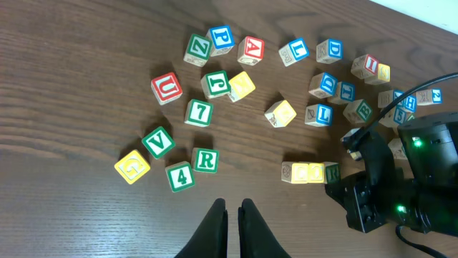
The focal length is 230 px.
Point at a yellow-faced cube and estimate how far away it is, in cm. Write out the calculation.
Pixel: (280, 114)
Edges: (271, 122), (290, 105)
Span in the image = √((290 - 271)² + (122 - 105)²) = 25 px
Real span ≈ 3.9 cm
Depth = focal length · real span / span in the image = 230 · 3.9 / 25 = 35.9 cm
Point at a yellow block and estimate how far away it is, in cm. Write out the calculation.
Pixel: (132, 168)
Edges: (124, 157), (140, 176)
Span in the image = √((140 - 124)² + (176 - 157)²) = 25 px
Real span ≈ 2.9 cm
Depth = focal length · real span / span in the image = 230 · 2.9 / 25 = 26.7 cm
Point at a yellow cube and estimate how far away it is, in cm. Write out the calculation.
Pixel: (242, 86)
Edges: (228, 94), (250, 79)
Span in the image = √((250 - 228)² + (94 - 79)²) = 27 px
Real span ≈ 3.7 cm
Depth = focal length · real span / span in the image = 230 · 3.7 / 27 = 31.5 cm
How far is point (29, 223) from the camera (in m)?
0.263
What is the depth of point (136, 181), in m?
0.303
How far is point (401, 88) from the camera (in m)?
0.482
